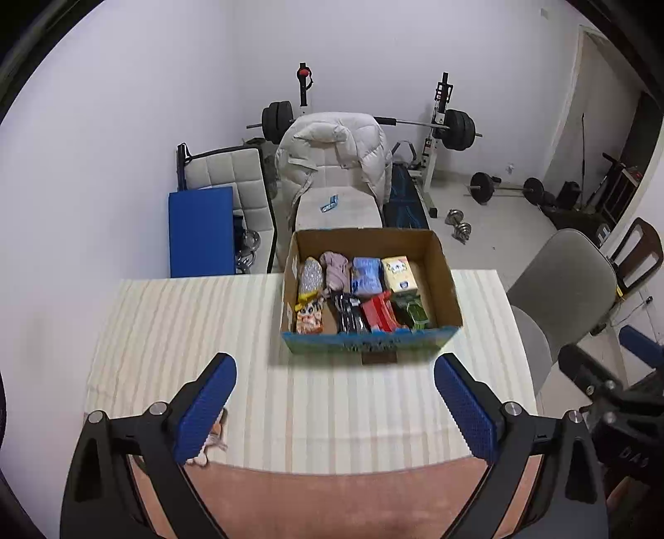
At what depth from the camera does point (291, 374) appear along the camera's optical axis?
0.491 m

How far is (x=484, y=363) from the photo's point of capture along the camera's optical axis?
0.488m

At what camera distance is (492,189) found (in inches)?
70.11

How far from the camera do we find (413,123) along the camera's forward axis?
149.3cm

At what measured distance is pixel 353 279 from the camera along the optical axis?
598mm

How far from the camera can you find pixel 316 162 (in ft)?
4.078

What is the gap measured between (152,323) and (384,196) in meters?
1.370

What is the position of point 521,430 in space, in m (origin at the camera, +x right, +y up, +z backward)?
(0.061, -0.048, -0.054)

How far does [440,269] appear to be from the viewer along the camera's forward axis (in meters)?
0.535

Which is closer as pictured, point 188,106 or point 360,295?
point 360,295

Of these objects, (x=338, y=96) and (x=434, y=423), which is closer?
(x=434, y=423)

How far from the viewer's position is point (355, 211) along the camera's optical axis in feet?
4.064

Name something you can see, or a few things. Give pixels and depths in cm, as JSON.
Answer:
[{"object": "blue board", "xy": [199, 230], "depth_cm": 93.5}, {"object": "cardboard box", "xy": [446, 286], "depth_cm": 49.8}, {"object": "pink cloth", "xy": [335, 270], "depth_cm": 57.6}, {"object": "blue packet", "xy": [366, 281], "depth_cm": 56.7}, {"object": "silver pouch", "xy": [310, 277], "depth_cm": 57.8}, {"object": "striped table", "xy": [174, 332], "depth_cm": 54.2}]

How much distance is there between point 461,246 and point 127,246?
190.1 centimetres

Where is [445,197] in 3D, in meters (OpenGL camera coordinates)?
(0.971, 0.736, -1.982)

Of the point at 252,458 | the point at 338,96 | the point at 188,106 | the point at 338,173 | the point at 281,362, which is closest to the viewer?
the point at 252,458

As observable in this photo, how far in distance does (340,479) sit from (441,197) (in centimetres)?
214.9

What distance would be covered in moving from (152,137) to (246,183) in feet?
1.565
